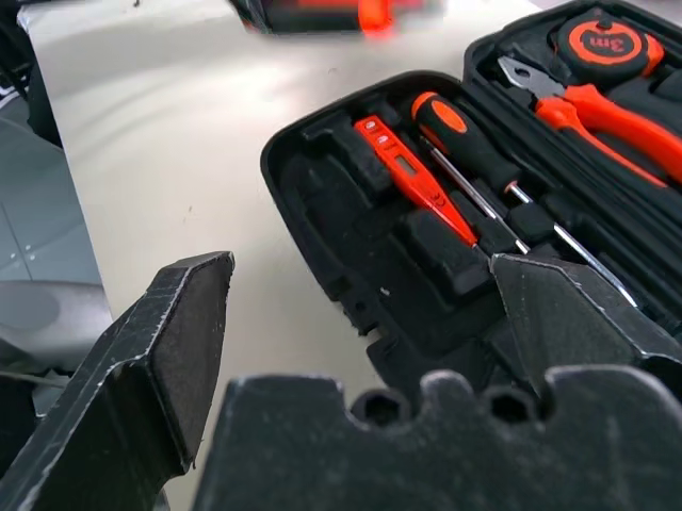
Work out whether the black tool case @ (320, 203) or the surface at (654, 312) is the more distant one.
the black tool case @ (320, 203)
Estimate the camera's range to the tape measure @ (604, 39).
10.8 inches
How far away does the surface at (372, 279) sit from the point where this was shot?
8.6 inches
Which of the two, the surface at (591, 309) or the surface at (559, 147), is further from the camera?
the surface at (559, 147)
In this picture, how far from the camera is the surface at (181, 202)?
10.2 inches
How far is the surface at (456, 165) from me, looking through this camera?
9.6 inches
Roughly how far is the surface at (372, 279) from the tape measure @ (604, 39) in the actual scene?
8.9 inches
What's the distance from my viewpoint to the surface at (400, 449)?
1.7 inches
